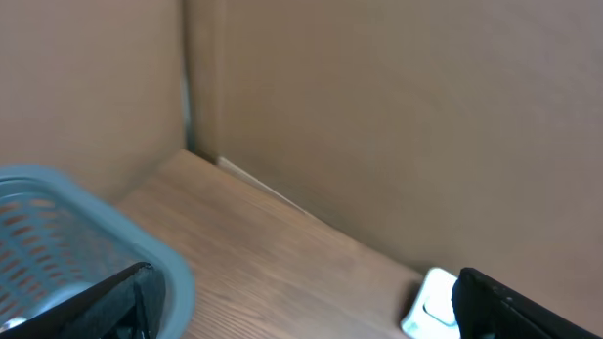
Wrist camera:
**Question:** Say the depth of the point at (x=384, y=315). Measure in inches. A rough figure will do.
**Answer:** 25 inches.

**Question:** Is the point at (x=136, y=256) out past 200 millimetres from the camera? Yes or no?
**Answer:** Yes.

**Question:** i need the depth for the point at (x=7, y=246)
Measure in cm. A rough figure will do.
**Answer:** 41 centimetres.

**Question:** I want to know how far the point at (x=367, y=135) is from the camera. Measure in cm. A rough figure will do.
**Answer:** 58 centimetres.

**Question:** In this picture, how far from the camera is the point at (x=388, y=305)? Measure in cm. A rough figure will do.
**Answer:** 65 centimetres.

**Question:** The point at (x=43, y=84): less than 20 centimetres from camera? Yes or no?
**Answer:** No.

